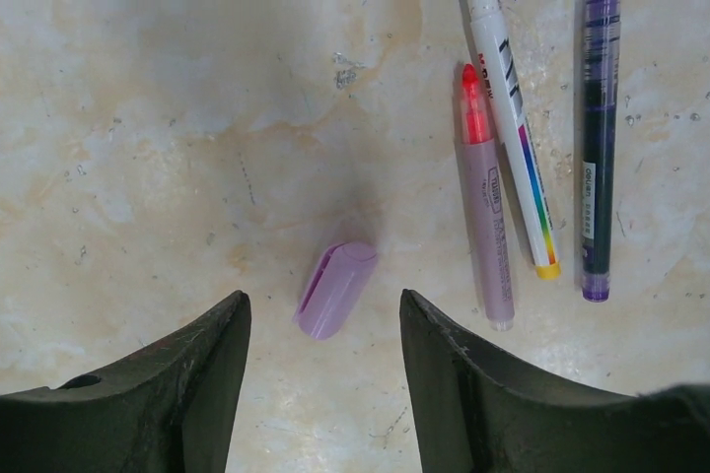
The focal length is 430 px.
1. Gripper pointing at the white pen at pixel (x=488, y=27) with under 5cm of offset from its axis? Write 1 for yes and 0 for no.
0
2. Along the approach direction, how far must the gripper still advance to reach the pink pen at pixel (x=479, y=147)? (Unit: cm) Digits only.
3.8
3. hmm, the pink pen at pixel (x=479, y=147)... left of my hand or right?
right
4. How far forward must the end effector still travel before its fingertips come level with the lilac pen cap at pixel (x=346, y=265)? (Unit: cm) Digits only.
2.5
5. How far ahead of your fingertips is the white pen at pixel (x=488, y=27), counting only the way the gripper faces? (Unit: cm) Digits only.
5.6
6. How much left-right adjustment before the fingers are lined up with the lilac pen cap at pixel (x=346, y=265)? (Unit: cm)
right 0.8
